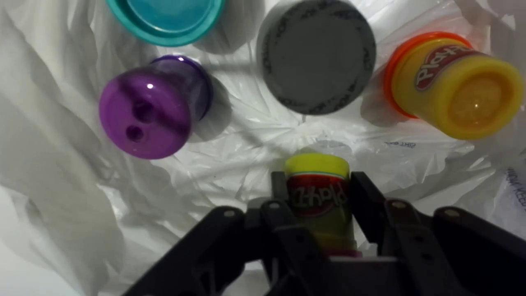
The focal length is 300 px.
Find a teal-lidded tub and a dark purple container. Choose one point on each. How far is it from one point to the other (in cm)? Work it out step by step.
Teal-lidded tub: at (169, 23), depth: about 12.9 cm
Dark purple container: at (156, 98), depth: about 13.9 cm
Difference in the image plane: about 3.2 cm
Depth difference = 13.9 - 12.9 = 1.0 cm
Total distance = sqrt(difference in the image plane^2 + depth difference^2) = sqrt(3.2^2 + 1.0^2) = 3.4 cm
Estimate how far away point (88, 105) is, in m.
0.162
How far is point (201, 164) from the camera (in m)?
0.209
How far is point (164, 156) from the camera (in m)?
0.152
